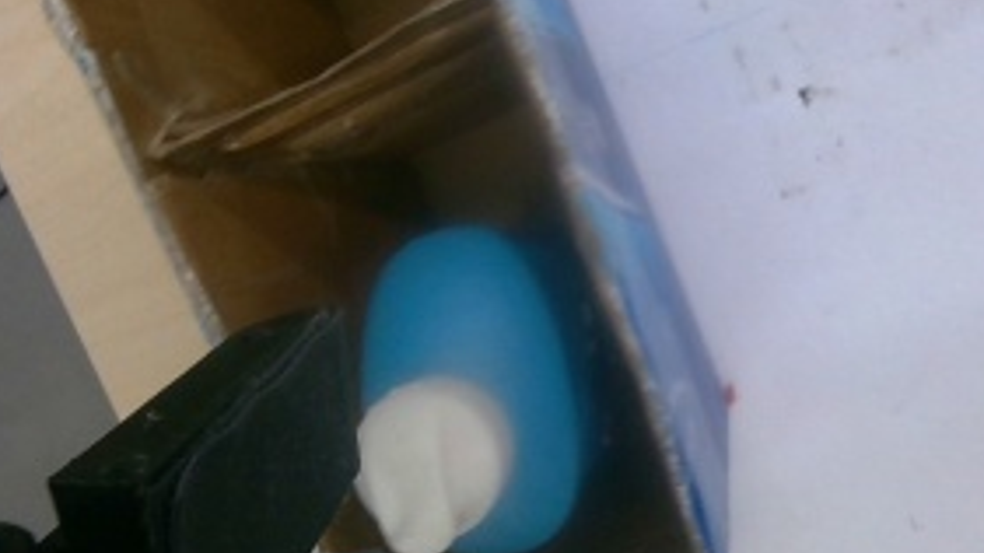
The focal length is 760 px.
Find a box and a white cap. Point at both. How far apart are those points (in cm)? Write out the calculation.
Box: pixel (313, 19), depth ≈ 30.9 cm
White cap: pixel (432, 432), depth ≈ 15.1 cm
Difference across the image ≈ 16.2 cm
Depth difference = 30.9 - 15.1 = 15.8 cm
Total distance = √(difference across the image² + depth difference²) = √(16.2² + 15.8²) = 22.6 cm
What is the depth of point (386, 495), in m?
0.149
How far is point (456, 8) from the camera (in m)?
0.177
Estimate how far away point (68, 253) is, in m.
0.397
